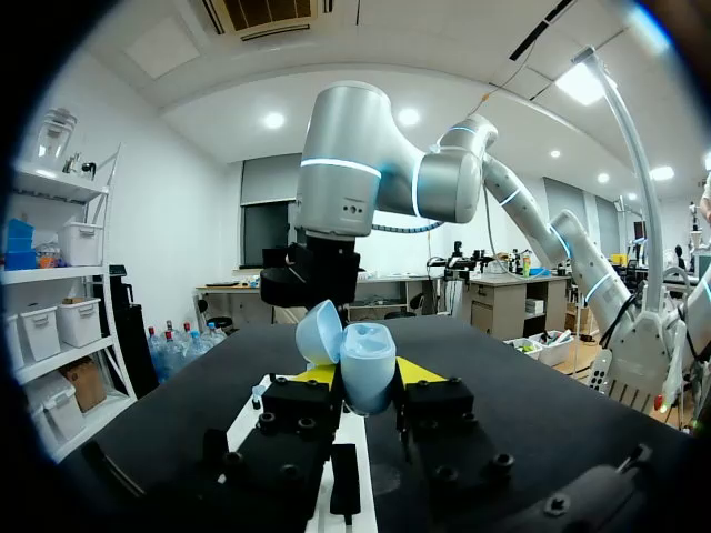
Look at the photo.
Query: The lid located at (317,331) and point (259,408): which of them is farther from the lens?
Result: My answer is point (259,408).
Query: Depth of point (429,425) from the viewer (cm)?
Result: That's 6.6 centimetres.
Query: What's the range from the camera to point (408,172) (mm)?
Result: Point (408,172) sits about 284 millimetres away.
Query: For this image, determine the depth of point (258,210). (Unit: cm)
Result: It's roughly 300.1 centimetres from the lens.
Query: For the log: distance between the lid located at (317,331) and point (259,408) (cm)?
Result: Just about 24.0 centimetres.
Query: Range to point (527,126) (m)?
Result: Its depth is about 1.768 metres.
